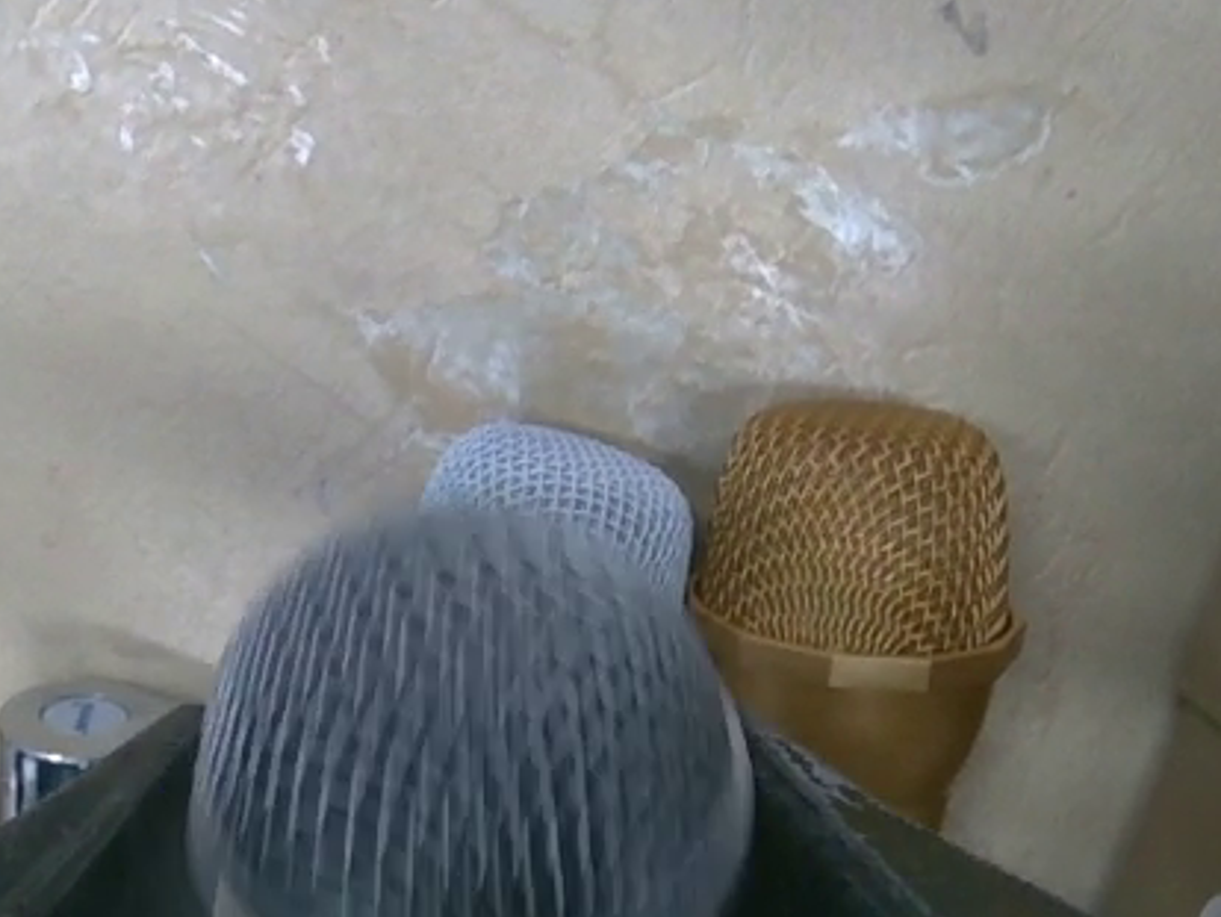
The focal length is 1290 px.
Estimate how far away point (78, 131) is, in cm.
21.7
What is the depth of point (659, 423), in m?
0.219
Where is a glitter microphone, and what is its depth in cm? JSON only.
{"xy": [473, 791], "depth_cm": 10.2}
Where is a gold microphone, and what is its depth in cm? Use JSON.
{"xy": [856, 541], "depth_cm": 18.0}
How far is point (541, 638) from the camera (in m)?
0.110
